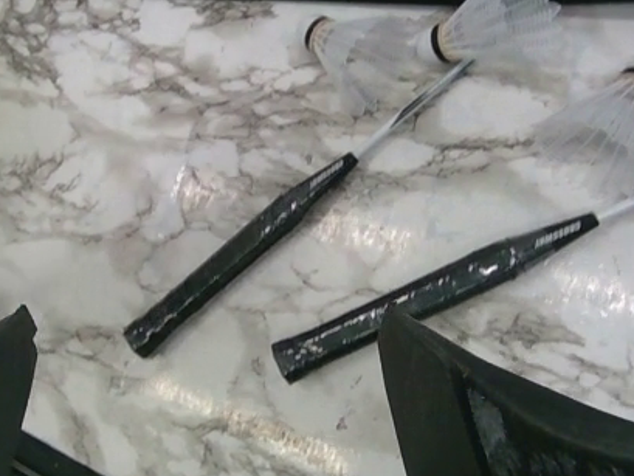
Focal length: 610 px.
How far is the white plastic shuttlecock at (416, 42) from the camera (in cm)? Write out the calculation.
Actual size ~ 14.0 cm
Edges: (326, 71), (551, 1)
Apparent size = sqrt((551 - 326)**2 + (71 - 1)**2) = 236 px
Distance from the camera = focal length * actual size / apparent size = 610 * 14.0 / 236 = 36.2 cm
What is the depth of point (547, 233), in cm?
35.0
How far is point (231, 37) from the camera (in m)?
0.475
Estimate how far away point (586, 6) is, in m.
0.374
